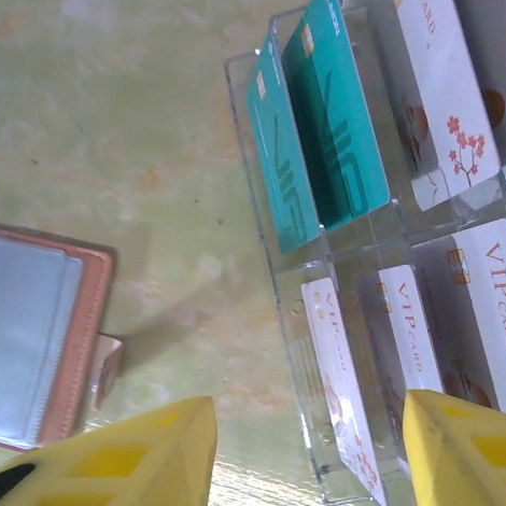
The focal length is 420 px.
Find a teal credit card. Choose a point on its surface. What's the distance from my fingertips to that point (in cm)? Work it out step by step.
Where the fingertips would meet: pixel (309, 412), depth ≈ 9.3 cm
Teal credit card: pixel (282, 162), depth ≈ 18.4 cm
Ahead = object depth - fingertip depth = 18.4 - 9.3 = 9.1 cm
Right of the fingertips ≈ -1.0 cm
Down from the fingertips ≈ -7.4 cm
Straight-line distance = √(ahead² + right² + down²) = √(9.1² + (-1.0)² + (-7.4)²) = 11.8 cm
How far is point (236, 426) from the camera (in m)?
0.206
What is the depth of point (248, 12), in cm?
22.3
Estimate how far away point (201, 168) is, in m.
0.217
